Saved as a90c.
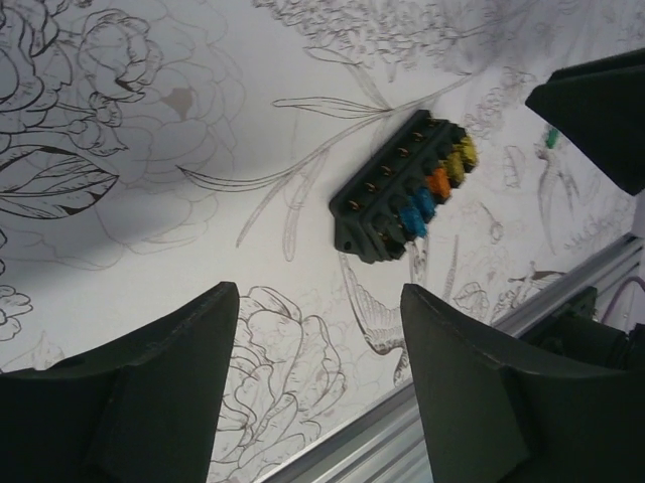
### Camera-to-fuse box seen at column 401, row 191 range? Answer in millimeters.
~224 mm

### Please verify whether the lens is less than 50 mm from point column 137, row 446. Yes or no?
No

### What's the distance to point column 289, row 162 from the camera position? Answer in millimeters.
~206 mm

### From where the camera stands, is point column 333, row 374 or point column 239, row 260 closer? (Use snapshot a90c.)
Point column 239, row 260

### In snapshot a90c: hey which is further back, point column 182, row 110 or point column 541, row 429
Point column 182, row 110

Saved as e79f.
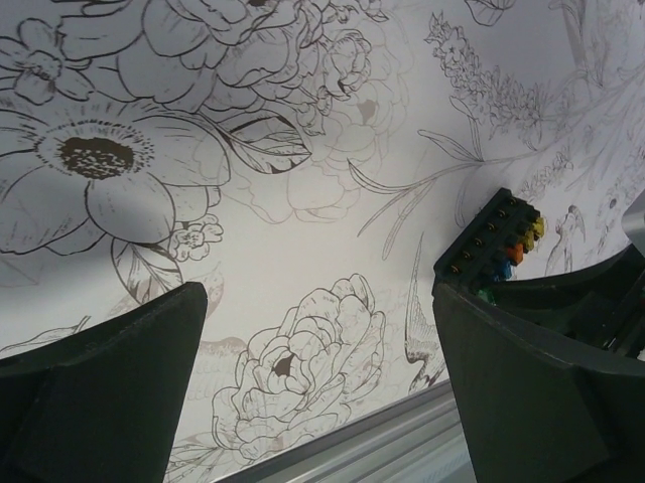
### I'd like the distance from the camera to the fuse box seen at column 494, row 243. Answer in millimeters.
~301 mm

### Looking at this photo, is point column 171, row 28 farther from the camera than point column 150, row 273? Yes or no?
No

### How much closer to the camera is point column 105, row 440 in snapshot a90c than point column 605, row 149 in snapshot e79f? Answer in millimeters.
376 mm

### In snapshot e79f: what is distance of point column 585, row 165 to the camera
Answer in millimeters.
~421 mm

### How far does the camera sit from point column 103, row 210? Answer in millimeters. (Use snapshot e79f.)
~146 mm

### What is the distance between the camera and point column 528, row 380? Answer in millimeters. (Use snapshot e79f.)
~82 mm

